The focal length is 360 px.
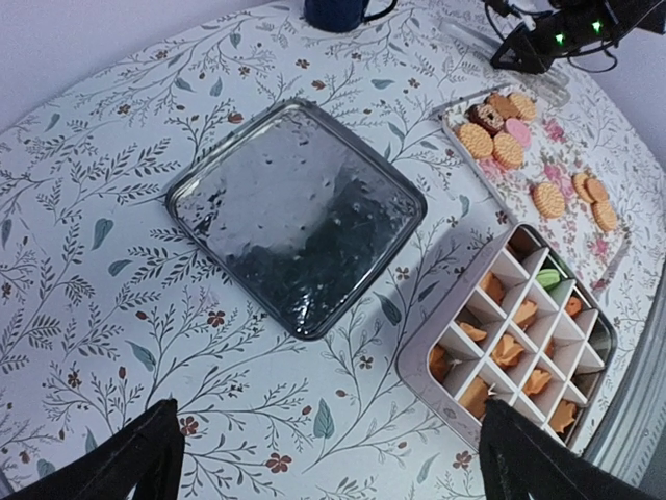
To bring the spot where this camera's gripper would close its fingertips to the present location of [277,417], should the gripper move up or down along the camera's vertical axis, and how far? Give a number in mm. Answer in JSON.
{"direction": "down", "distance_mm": 83}

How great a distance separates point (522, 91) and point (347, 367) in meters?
0.48

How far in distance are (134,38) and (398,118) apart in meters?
0.34

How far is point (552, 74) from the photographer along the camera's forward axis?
1.691 ft

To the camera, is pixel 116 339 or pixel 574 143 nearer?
pixel 116 339

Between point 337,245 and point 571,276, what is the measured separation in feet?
0.77

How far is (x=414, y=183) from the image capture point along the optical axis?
354 millimetres

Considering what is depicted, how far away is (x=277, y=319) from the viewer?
0.28 m

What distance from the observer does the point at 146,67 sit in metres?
0.34

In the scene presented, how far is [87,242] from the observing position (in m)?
0.27

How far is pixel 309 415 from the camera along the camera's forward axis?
0.850 feet

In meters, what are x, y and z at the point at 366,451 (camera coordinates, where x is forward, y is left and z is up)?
(0.256, -0.030, -0.168)

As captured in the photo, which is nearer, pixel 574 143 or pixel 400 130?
pixel 400 130

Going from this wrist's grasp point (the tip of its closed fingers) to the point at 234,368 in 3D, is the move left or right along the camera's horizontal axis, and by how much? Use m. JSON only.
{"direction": "left", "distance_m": 0.075}

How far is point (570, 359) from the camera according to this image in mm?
271

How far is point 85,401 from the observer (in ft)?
0.73

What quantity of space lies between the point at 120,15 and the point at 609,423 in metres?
0.76

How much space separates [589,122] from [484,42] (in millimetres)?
237

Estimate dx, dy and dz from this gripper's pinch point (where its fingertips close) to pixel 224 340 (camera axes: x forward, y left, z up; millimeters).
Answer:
(173, 84, -24)

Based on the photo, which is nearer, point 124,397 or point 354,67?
point 124,397

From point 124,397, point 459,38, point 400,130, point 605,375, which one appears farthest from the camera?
point 459,38

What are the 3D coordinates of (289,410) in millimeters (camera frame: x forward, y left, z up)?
(257, 32, -130)

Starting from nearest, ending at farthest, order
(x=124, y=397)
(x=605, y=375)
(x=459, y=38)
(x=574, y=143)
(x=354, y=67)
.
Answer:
(x=124, y=397) < (x=605, y=375) < (x=354, y=67) < (x=574, y=143) < (x=459, y=38)

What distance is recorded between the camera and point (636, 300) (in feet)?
1.23

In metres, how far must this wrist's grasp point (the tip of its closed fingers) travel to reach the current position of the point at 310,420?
0.19

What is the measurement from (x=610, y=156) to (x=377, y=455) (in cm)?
59.6

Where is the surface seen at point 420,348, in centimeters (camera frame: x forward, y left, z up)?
(25.6, -6.9, -7.8)
